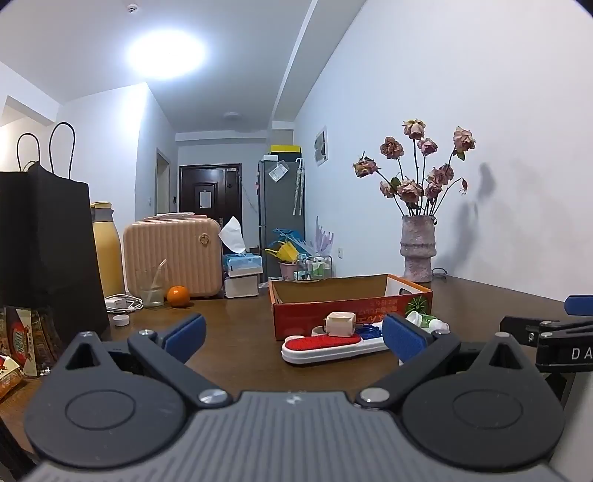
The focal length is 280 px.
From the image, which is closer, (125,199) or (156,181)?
(125,199)

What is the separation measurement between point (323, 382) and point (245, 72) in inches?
126.56

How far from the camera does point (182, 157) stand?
464.0 centimetres

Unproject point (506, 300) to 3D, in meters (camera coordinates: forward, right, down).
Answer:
(0.588, 0.578, 0.147)

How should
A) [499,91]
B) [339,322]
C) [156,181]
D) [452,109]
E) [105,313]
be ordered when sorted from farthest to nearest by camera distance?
[156,181], [452,109], [499,91], [105,313], [339,322]

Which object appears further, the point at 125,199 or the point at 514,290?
the point at 125,199

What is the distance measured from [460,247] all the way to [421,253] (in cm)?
22.0

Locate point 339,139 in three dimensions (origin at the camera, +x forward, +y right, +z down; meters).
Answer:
(2.170, 0.361, -0.897)

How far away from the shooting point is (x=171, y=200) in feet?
13.97

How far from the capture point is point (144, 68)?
2.18 m

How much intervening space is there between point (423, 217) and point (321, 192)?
1.95 metres

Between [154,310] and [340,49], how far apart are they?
238.8 centimetres

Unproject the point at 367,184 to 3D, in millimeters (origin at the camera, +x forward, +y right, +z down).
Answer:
(1745, 471, -409)

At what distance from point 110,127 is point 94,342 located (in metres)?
3.41

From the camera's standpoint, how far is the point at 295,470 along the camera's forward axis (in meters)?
0.04

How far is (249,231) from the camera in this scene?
4983mm

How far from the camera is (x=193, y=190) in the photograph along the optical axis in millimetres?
4744

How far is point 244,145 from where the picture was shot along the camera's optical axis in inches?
190.99

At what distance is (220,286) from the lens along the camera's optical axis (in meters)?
0.78

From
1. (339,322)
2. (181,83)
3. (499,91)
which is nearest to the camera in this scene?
(339,322)

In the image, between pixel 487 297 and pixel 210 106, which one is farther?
pixel 210 106

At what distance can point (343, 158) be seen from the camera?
6.940 feet

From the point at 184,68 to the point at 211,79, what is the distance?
1.357ft
